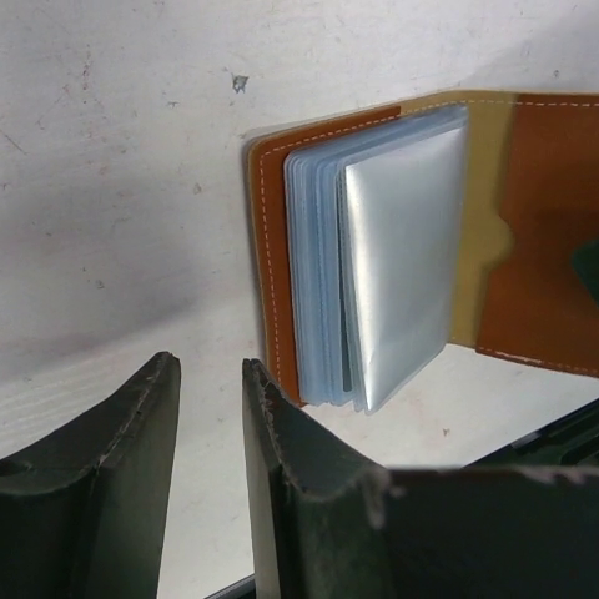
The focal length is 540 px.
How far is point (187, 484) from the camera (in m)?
0.213
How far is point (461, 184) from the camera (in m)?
0.191
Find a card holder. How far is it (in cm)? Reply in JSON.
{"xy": [588, 162], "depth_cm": 17.2}
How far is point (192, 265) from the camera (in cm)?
17.0
